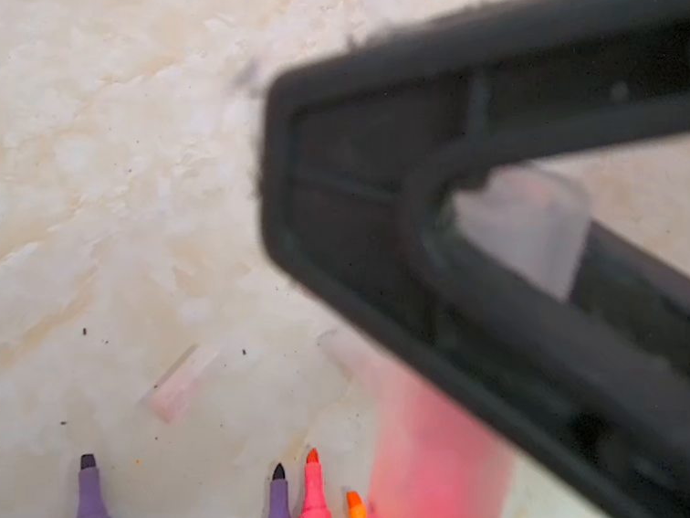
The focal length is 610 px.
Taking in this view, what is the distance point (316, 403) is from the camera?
0.31 metres

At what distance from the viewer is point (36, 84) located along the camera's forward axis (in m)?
0.40

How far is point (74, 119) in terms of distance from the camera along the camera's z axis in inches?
15.28

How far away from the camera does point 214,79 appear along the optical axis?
1.374 ft

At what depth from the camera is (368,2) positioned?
0.48m

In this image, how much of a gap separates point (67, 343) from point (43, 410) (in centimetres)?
3.1

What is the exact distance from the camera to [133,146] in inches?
15.07

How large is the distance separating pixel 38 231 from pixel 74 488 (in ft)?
0.43

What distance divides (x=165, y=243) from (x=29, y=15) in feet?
0.67

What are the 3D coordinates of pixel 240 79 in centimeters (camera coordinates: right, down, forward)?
(-7.0, -11.7, 42.3)

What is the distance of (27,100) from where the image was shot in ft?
1.29

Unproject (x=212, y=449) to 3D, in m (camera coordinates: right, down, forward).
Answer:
(-0.059, 0.081, 0.296)

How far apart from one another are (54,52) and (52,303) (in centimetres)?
17.8

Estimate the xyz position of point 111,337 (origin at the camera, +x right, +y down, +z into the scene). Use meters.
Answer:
(-0.113, 0.035, 0.319)

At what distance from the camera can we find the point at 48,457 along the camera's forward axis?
11.38 inches

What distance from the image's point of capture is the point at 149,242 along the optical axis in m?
0.35
